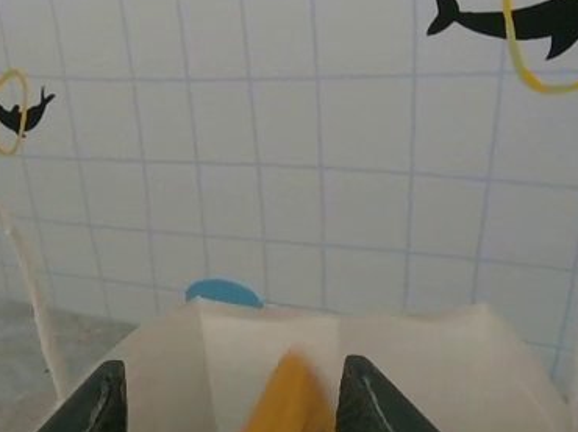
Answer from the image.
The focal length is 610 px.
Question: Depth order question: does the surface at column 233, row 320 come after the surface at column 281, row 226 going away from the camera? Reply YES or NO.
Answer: NO

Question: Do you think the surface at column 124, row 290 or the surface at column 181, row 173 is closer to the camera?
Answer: It's the surface at column 181, row 173.

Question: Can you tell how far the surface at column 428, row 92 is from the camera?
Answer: Somewhere near 50.7 cm.

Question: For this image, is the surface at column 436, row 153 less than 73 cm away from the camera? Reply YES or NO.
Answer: YES

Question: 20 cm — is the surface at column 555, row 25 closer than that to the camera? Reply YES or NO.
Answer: NO

